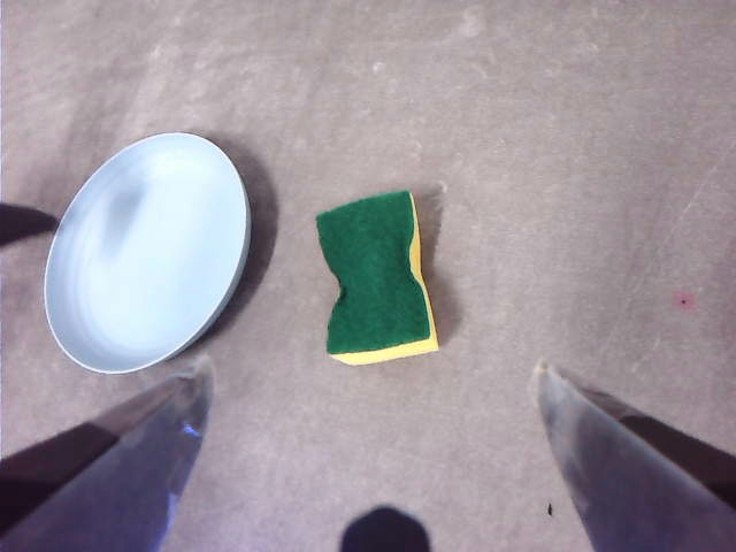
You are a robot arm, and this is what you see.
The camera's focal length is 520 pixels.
Q: Suppose you drive the end effector forward by 0.3 m. Would you still come up short of the sponge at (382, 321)? Reply YES or NO.
A: NO
Q: Tell me the sideways distance I'd have to cover to line up with the plate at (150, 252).
A: left 0.188 m
Q: How far does the plate lie from the point of view of this shot?
A: 0.432 m
